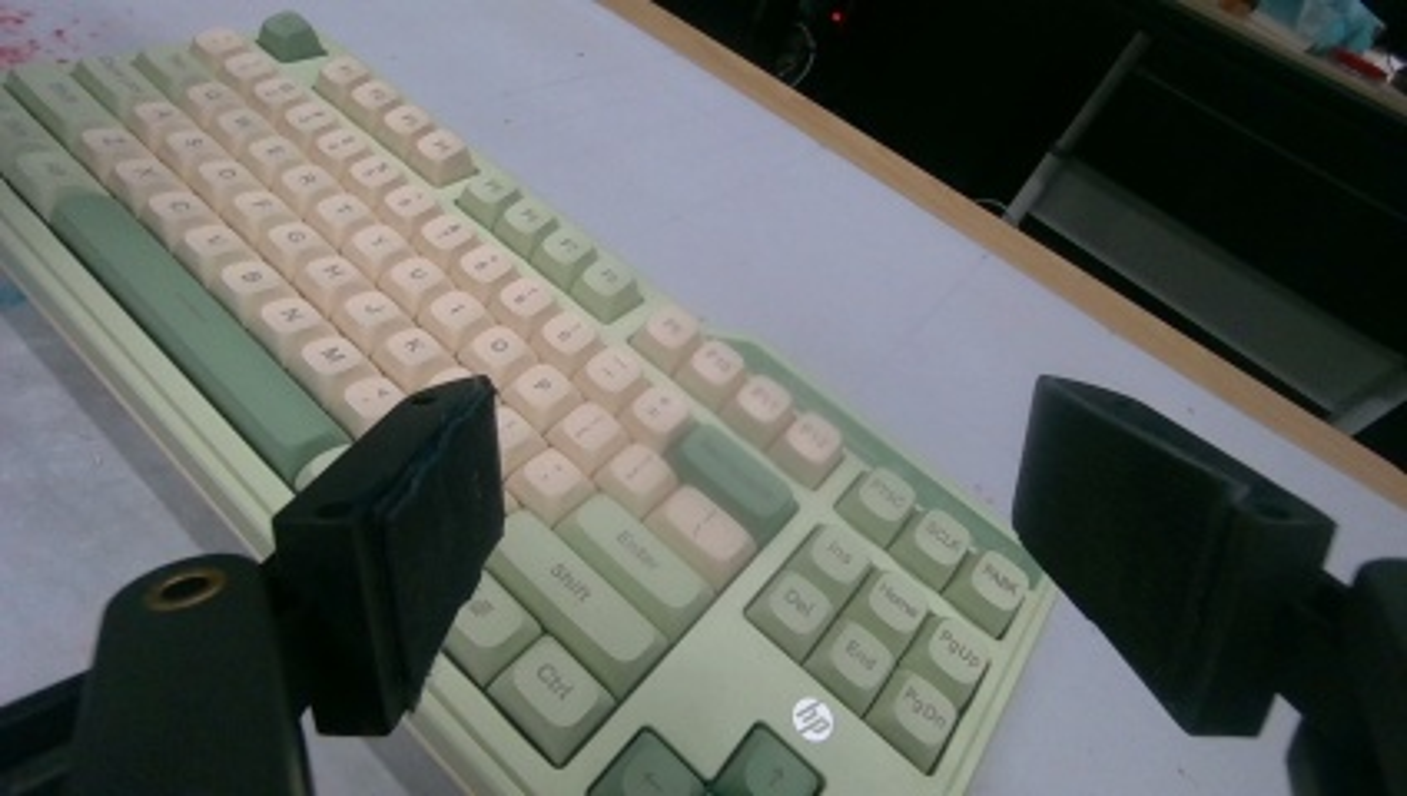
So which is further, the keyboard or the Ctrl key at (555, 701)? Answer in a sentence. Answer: Of the keyboard and the Ctrl key at (555, 701), the more remote from the camera is the keyboard.
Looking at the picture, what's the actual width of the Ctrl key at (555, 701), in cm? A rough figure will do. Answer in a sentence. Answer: For the Ctrl key at (555, 701), the width is 2 centimeters.
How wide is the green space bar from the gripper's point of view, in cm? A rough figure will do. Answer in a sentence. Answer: Width-wise, the green space bar comes in at 2 centimeters.
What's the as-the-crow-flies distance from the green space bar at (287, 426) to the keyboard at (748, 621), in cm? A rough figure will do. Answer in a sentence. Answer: The direct distance between the green space bar at (287, 426) and the keyboard at (748, 621) works out to 13 centimeters.
